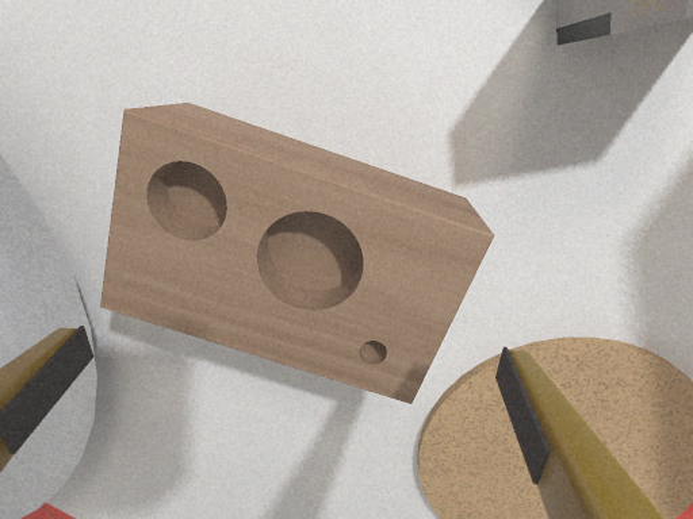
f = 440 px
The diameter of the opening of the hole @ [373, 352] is 7 millimeters.
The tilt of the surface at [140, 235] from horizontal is 0 degrees.
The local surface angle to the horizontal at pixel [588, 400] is 0 degrees.
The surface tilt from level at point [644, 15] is 90 degrees.
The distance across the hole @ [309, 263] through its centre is 25 millimeters.
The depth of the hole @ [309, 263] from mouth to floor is 12 millimeters.
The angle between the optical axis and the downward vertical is 22 degrees.
